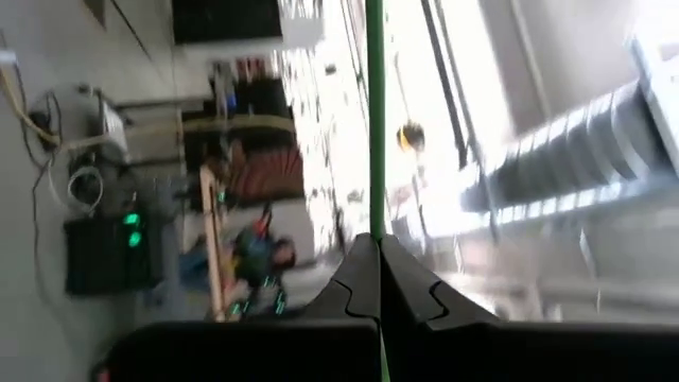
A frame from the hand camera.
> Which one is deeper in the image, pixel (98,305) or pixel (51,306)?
pixel (98,305)
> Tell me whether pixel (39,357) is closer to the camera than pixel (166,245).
yes
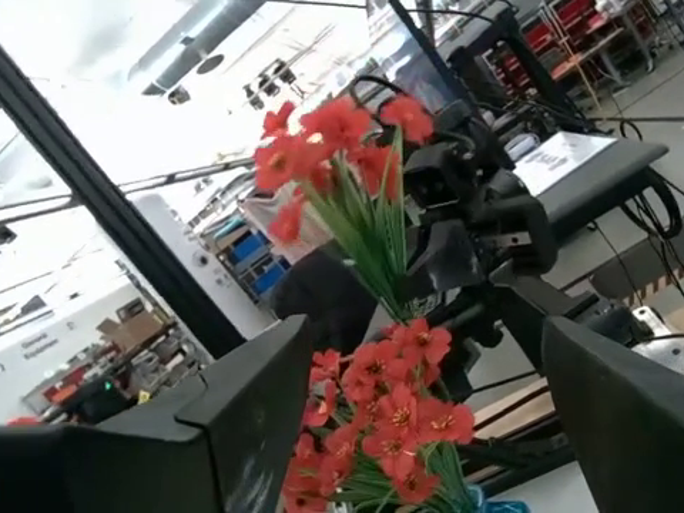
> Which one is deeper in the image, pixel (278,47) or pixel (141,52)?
pixel (278,47)
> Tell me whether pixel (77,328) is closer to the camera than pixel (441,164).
no
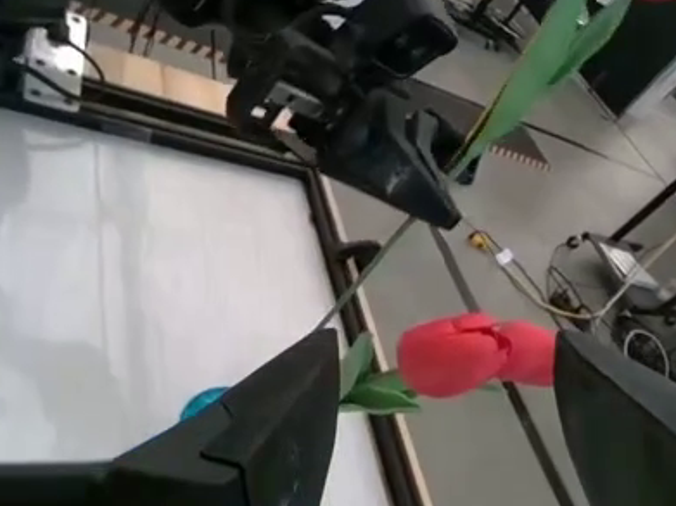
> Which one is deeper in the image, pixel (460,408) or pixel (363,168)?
pixel (460,408)
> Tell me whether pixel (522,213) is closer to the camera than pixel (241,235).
no
